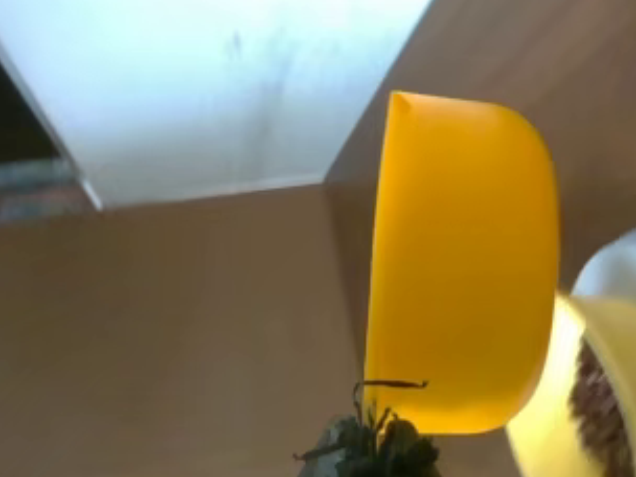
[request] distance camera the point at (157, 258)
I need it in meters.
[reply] Around 1.098 meters
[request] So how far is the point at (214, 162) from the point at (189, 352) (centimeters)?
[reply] Around 30.6 centimeters
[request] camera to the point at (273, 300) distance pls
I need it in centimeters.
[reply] Around 111.0 centimeters
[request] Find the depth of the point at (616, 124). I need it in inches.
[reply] Around 14.3 inches
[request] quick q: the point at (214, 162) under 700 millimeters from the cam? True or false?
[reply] False
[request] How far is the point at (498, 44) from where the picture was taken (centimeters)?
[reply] Around 48.3 centimeters
